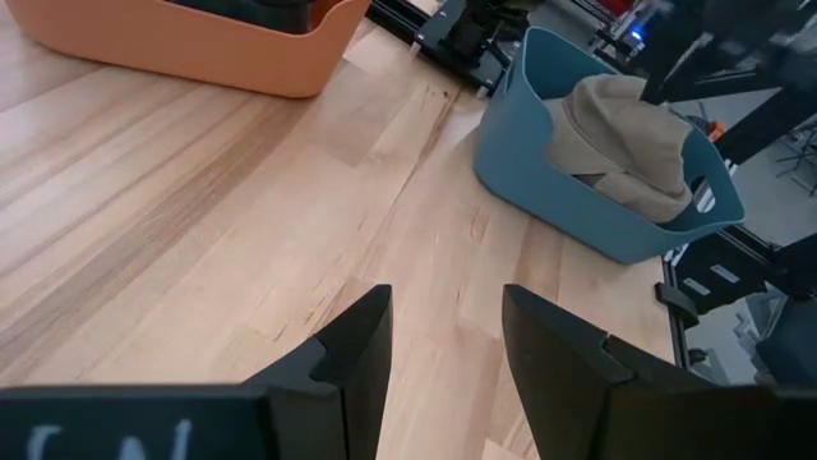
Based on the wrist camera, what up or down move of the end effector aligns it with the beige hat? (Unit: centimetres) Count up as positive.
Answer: 0.8
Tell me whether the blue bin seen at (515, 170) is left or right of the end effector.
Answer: right
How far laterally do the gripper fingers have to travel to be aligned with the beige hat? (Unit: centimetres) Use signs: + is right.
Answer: 19.3
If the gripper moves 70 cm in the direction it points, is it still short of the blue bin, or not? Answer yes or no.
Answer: no
